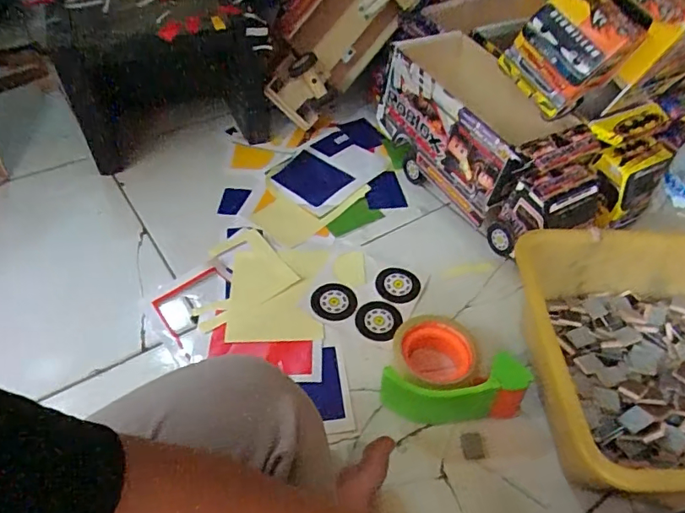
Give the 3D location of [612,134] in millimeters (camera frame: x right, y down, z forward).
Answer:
(341, -154, 629)

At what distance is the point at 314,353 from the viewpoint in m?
0.583

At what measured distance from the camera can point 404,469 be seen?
1.615 ft

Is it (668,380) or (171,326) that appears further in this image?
(171,326)

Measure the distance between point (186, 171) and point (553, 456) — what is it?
0.638m

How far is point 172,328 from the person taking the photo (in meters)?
0.594

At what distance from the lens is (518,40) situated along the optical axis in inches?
23.25

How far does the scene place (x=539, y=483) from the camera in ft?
1.604

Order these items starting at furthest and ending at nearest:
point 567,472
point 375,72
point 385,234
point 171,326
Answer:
point 375,72 → point 385,234 → point 171,326 → point 567,472

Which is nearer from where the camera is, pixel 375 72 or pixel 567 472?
pixel 567 472

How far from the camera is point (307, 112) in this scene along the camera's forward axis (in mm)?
861

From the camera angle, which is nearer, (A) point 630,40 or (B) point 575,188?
(A) point 630,40

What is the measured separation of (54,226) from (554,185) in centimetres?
68.3

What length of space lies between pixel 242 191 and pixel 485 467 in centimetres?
50.5

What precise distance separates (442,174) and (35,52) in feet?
2.330

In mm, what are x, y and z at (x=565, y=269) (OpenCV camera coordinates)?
(254, 15, 569)

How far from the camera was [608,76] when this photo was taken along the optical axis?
0.581 meters

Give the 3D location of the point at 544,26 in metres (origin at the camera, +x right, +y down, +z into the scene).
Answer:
(0.230, -0.262, 0.568)

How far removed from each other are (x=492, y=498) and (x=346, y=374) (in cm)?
19.1

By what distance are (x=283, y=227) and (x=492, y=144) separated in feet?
1.019

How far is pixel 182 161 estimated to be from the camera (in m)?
0.810

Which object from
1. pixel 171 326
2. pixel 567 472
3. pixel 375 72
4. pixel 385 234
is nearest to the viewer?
pixel 567 472

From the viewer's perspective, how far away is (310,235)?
0.716 metres
